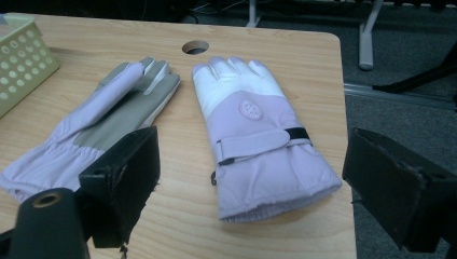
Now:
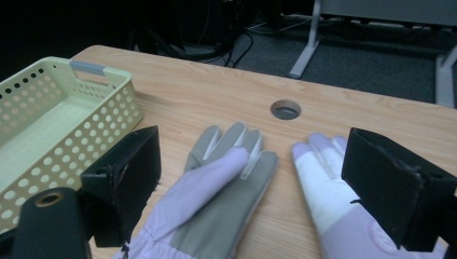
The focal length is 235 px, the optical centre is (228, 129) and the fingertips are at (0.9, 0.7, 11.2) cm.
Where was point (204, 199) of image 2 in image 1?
[103, 106]
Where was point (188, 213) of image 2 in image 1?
[88, 118]
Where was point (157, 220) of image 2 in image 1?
[62, 129]
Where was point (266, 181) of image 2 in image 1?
[167, 95]
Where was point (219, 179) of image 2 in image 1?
[115, 88]
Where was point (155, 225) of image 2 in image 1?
[60, 133]
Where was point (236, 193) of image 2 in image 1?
[138, 104]
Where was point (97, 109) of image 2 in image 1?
out of view
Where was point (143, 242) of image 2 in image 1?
[47, 147]
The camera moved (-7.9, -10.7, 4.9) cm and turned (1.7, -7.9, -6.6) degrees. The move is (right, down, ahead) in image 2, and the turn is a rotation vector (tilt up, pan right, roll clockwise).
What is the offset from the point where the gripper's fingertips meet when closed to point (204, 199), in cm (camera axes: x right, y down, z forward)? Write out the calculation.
Same point in image 1: (103, 106)
Lens distortion: small
Without the rotation = (103, 106) rotated by (-1.7, 7.9, 6.6) degrees = (145, 103)
Parallax in y = 103 - 199 = -96 px
Pixels from centre = 103 - 129 = -26 px
Depth = (focal length * move down - pixels from centre * move ahead) / parallax = (235 * (-10.7) - (-26) * 4.9) / (-96) = (-2514.5 - (-127.4)) / (-96) = -2387.1 / (-96) = 24.9 cm
Right of the camera = (x - centre x) * depth / focal length = (204 - 228) * 24.9 / 235 = -2.5 cm
Down from the camera = (y - centre y) * depth / focal length = (199 - 129) * 24.9 / 235 = 7.4 cm
Offset = (right, down, depth) - fingertips = (-2.5, 7.4, 24.9) - (0.9, 0.7, 11.2) = (-3.4, 6.7, 13.7) cm
Would the fingertips close on that exact spot? no
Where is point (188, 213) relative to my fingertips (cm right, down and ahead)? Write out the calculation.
Same point in image 1: (88, 118)
Lens distortion: small
Without the rotation = (88, 118) rotated by (-1.7, 7.9, 6.6) degrees = (131, 112)
Parallax in y = 112 - 213 = -101 px
Pixels from centre = 112 - 129 = -17 px
Depth = (focal length * move down - pixels from centre * move ahead) / parallax = (235 * (-10.7) - (-17) * 4.9) / (-101) = (-2514.5 - (-83.3)) / (-101) = -2431.2 / (-101) = 24.1 cm
Right of the camera = (x - centre x) * depth / focal length = (188 - 228) * 24.1 / 235 = -4.1 cm
Down from the camera = (y - centre y) * depth / focal length = (213 - 129) * 24.1 / 235 = 8.6 cm
Offset = (right, down, depth) - fingertips = (-4.1, 8.6, 24.1) - (0.9, 0.7, 11.2) = (-5.0, 7.9, 12.9) cm
Would the fingertips close on that exact spot? no
